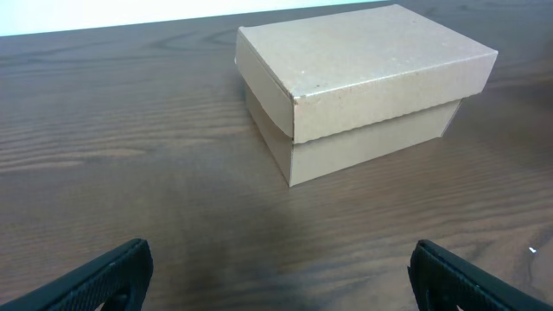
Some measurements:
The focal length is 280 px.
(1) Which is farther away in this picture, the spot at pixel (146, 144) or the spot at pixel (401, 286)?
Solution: The spot at pixel (146, 144)
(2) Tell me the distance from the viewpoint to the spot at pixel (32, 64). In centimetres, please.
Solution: 42.1 centimetres
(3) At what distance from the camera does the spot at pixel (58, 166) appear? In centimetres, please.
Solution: 28.7 centimetres
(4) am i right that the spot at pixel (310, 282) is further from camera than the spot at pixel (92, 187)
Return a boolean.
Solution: False
